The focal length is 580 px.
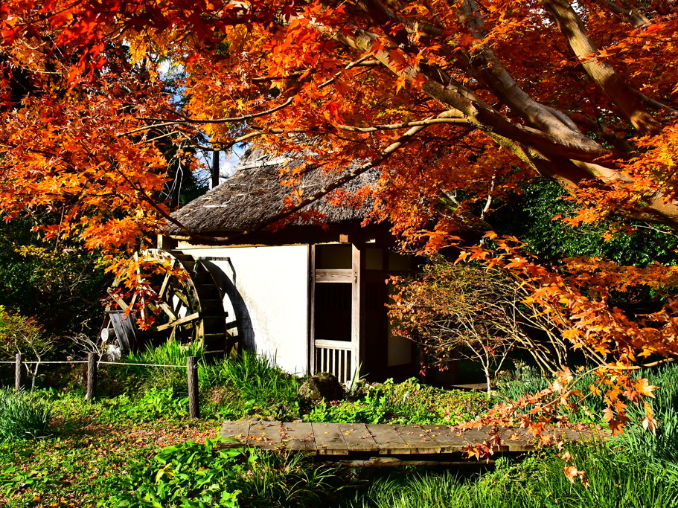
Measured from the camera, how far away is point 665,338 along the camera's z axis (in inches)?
128

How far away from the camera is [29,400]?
6879 mm

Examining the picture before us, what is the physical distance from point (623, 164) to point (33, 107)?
6.00 metres

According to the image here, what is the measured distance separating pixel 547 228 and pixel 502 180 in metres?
1.83

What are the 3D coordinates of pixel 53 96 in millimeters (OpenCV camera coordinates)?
(-2995, -1654, 6042)

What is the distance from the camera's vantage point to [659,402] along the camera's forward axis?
5.88 m

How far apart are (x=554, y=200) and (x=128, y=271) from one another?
23.1 ft

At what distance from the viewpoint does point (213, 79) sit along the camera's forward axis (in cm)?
582

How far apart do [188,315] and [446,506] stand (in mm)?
6690

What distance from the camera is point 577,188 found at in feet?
13.6

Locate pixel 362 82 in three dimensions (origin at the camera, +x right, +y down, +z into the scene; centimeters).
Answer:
(22, -164, 551)

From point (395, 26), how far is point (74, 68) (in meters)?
2.21

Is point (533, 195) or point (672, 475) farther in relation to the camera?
point (533, 195)

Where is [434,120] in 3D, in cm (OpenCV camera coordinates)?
(70, -98, 426)

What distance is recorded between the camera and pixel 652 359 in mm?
10241

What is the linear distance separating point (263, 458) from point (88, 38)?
12.3 feet

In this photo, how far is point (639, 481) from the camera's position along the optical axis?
180 inches

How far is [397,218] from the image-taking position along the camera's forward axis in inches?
289

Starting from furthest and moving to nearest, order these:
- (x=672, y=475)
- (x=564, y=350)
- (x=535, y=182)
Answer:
(x=535, y=182) > (x=564, y=350) > (x=672, y=475)

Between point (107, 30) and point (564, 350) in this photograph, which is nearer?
point (107, 30)

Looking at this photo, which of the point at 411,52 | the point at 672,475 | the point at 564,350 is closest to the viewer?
the point at 411,52

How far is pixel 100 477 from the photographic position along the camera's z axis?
5327 mm

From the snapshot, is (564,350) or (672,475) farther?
(564,350)
